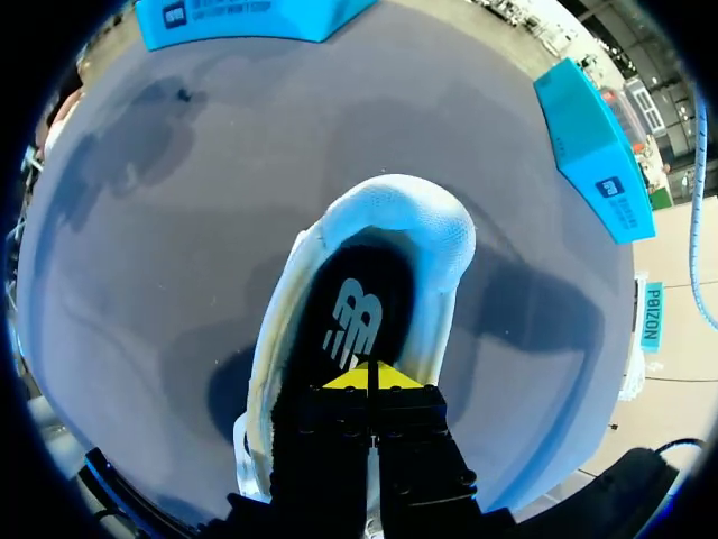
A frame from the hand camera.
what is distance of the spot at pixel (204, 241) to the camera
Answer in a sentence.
From the viewpoint of this photo, the spot at pixel (204, 241) is 144 millimeters away.
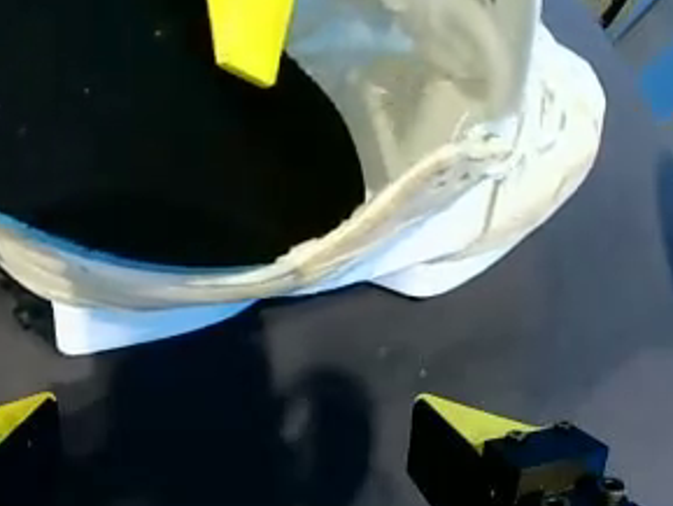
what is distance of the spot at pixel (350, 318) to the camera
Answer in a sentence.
From the viewpoint of this photo, the spot at pixel (350, 318) is 212 millimeters away.
